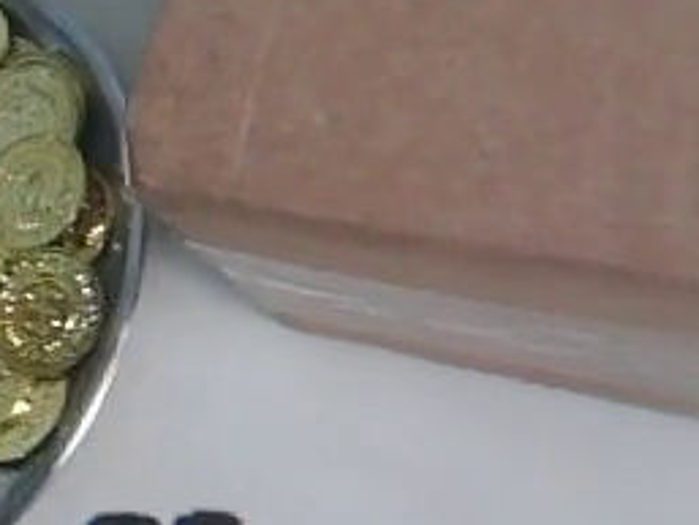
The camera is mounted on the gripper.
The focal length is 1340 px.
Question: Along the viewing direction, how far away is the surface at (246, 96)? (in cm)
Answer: 24.3 centimeters

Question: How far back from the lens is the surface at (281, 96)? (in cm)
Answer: 24.1 centimeters

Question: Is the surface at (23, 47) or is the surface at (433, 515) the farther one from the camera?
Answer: The surface at (23, 47)

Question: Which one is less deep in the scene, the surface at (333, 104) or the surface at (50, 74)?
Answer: The surface at (333, 104)

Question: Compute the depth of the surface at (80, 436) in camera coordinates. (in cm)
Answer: 33.1 centimeters

